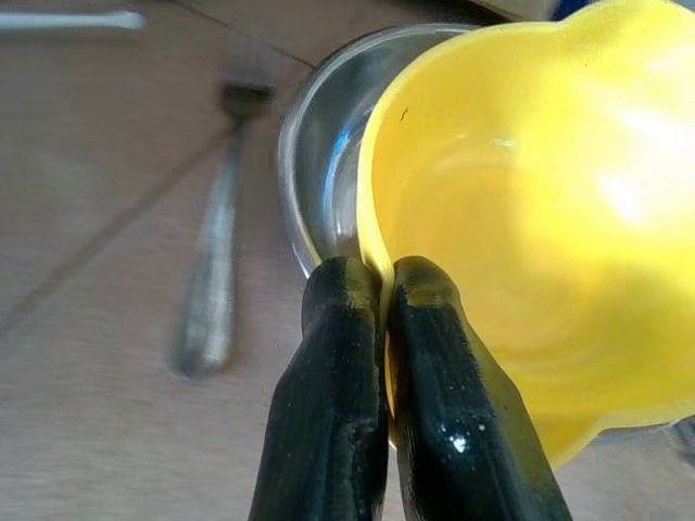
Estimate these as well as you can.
The direct distance between the surface at 614,230 and the surface at 212,50 works out to 7.7 inches.
The distance from the camera to the surface at 212,50 is 8.3 inches.
Comparing the surface at 242,402 with the surface at 11,141, the nearer to the camera is the surface at 242,402.
Between the surface at 337,65 and the surface at 614,230, the one closer to the camera is the surface at 614,230.
From the viewpoint of this photo, the surface at 533,182 is 6.5 inches away.
Along the camera's viewing axis, the surface at 22,423 is 4.4 inches out.
